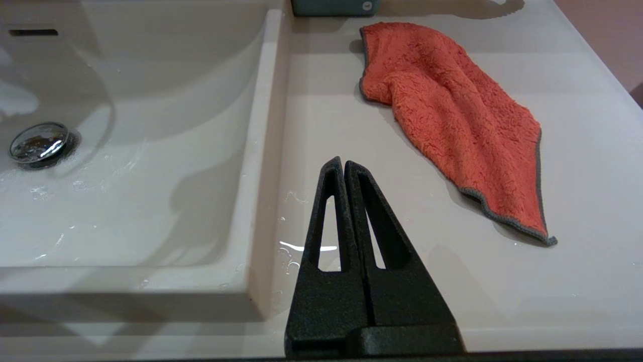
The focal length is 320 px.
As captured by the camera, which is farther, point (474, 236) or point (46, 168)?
point (46, 168)

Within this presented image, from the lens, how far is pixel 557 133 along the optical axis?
0.302 meters

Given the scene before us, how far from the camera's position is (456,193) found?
272 millimetres

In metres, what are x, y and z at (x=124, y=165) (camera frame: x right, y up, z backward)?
(-0.223, 0.019, -0.359)

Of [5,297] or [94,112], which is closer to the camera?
[5,297]

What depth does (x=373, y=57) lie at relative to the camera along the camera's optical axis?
0.352 meters

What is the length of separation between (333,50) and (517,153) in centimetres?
22.9

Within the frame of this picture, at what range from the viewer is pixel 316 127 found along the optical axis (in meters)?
0.319

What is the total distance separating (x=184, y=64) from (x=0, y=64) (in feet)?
0.764

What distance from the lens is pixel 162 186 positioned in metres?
0.332

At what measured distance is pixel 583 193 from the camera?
0.872ft

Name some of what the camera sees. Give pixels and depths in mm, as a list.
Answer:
- glossy off-white counter (577, 281): 226 mm
- orange-red terry towel (452, 115): 302 mm

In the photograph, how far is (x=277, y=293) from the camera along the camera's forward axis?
0.765ft

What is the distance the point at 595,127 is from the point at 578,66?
9.4 cm

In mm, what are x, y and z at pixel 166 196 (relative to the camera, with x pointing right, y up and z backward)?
(-158, -15, -323)

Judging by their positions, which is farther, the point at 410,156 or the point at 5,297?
the point at 410,156

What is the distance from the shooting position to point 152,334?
0.223m

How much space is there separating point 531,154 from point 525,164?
1.5cm
